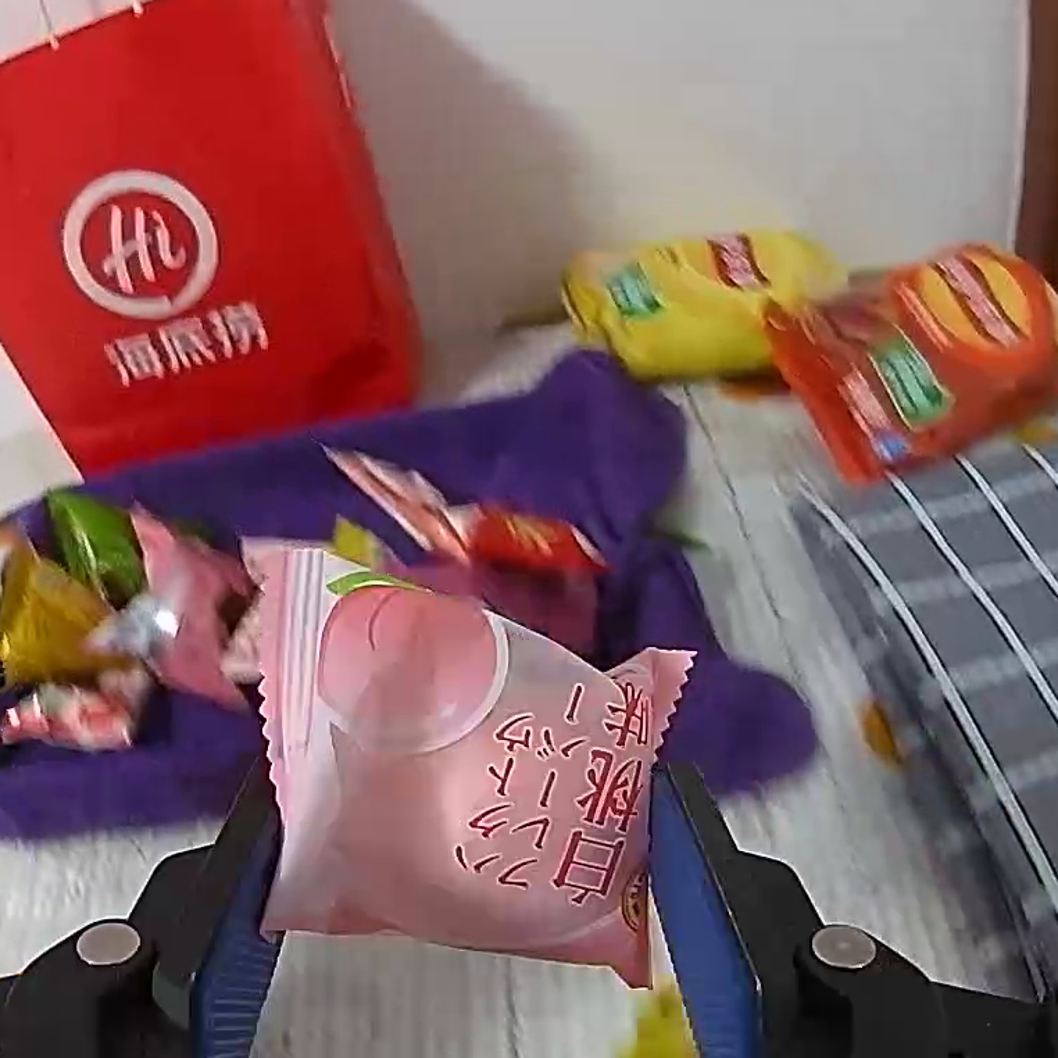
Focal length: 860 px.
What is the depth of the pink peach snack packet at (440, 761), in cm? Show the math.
Real size ≈ 5.0 cm
Endpoints: (267, 735), (646, 793)
Size in the image = √((646 − 267)² + (793 − 735)²) = 383 px
Depth = focal length × real size / size in the image = 860 × 5.0 / 383 = 11.2 cm
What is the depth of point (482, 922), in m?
0.103
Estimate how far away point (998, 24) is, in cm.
41.3
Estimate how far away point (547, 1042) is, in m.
0.241
